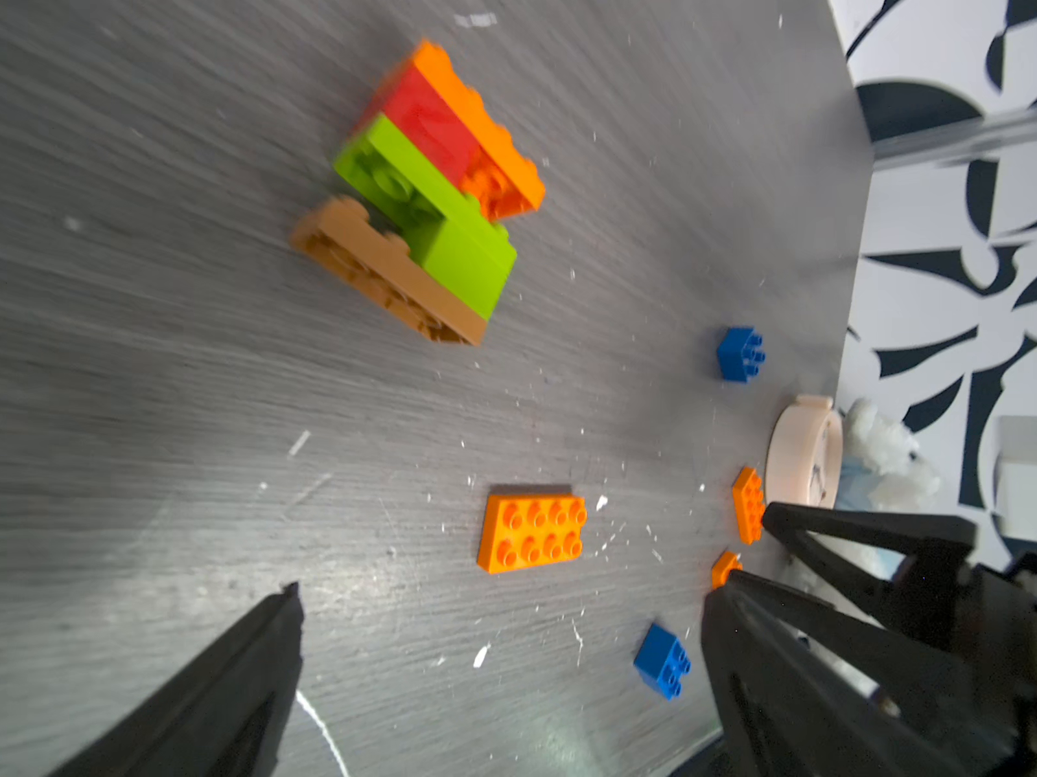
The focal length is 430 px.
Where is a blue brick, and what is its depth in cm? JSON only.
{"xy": [664, 661], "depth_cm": 30.1}
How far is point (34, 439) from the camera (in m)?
0.11
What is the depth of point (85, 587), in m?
0.12
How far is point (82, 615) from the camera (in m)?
0.12
